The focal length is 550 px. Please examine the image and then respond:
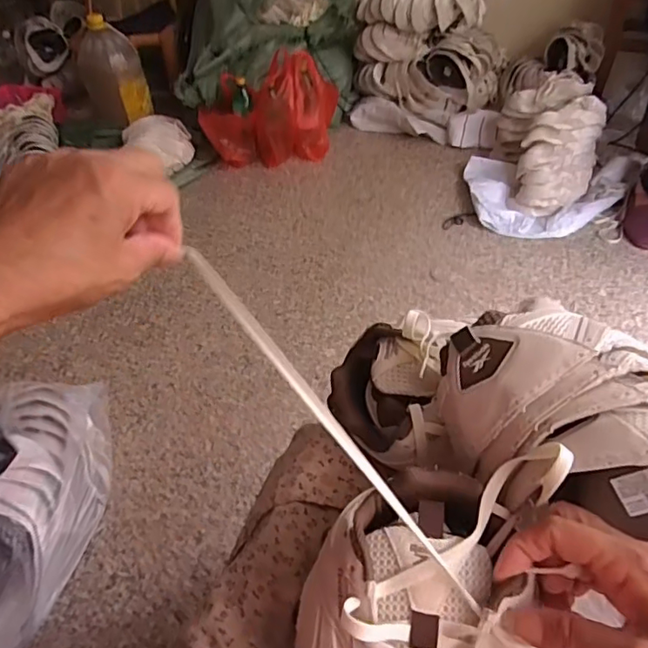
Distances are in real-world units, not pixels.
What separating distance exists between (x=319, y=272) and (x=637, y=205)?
32.31 inches

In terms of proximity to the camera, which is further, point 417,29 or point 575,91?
point 417,29

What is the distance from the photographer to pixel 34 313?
0.832ft

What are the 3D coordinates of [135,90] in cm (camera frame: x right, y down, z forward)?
(-59.5, -73.8, 174.1)

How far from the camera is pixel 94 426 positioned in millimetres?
944

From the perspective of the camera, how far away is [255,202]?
5.175ft

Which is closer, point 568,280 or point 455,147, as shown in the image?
point 568,280

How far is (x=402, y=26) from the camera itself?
174.3 cm

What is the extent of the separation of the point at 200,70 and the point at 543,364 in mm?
1681

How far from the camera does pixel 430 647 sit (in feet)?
0.98

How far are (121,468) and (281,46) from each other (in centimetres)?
133.9

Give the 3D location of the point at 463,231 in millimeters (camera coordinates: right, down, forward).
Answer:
(363, -241, 1432)

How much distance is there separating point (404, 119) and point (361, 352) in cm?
151.5

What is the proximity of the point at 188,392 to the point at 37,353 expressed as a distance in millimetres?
356

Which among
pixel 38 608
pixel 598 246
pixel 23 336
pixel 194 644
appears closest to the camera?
pixel 194 644

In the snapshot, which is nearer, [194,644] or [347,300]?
[194,644]

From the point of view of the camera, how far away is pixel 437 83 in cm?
190.1

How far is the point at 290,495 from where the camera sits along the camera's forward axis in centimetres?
44.4

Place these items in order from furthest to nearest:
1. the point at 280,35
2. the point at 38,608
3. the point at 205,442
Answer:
1. the point at 280,35
2. the point at 205,442
3. the point at 38,608

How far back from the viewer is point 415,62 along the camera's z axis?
1.80m

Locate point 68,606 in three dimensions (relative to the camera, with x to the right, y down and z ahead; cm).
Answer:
(-37.4, 41.4, 80.7)

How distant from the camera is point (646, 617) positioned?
26.0 centimetres

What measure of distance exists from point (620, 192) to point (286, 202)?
89.7 centimetres
